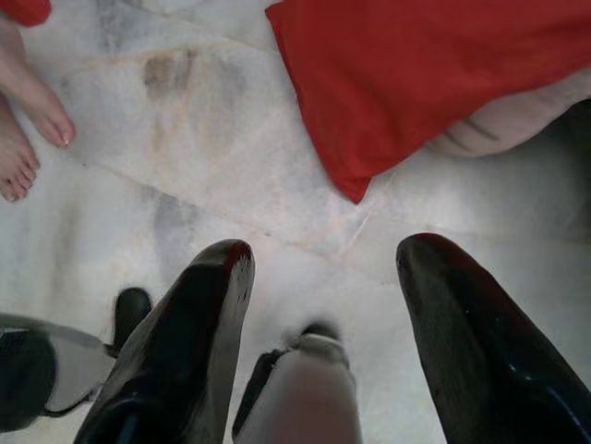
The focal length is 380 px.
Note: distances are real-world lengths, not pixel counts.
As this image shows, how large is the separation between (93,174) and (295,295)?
441 mm

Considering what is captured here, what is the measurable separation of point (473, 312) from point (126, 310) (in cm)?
67.9

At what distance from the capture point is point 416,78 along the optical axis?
39.9 centimetres

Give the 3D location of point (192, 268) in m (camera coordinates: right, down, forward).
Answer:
(-0.021, 0.011, 0.078)

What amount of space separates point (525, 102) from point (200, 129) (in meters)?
0.514

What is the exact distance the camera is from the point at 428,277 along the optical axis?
8.5 centimetres

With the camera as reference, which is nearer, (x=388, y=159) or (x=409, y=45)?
(x=409, y=45)

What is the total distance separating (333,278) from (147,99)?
483mm

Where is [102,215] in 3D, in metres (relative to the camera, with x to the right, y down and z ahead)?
(-0.355, -0.002, 0.690)

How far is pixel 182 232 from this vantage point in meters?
0.671

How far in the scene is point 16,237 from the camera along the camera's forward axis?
702 millimetres

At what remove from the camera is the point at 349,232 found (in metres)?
0.642

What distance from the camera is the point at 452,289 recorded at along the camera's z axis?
0.073 meters

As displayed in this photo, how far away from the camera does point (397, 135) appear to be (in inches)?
18.54

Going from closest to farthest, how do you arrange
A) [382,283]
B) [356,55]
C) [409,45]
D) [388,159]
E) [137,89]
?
[409,45], [356,55], [388,159], [382,283], [137,89]

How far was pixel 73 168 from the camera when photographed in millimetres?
706

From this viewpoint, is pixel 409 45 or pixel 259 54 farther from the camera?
pixel 259 54

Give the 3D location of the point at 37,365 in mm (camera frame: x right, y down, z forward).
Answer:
(-233, 136, 337)

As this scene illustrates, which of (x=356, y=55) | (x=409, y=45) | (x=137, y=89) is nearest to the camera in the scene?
(x=409, y=45)

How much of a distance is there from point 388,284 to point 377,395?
0.182 metres

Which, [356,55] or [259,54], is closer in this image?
[356,55]

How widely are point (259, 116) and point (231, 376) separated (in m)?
0.641

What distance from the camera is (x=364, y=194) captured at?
0.630 m
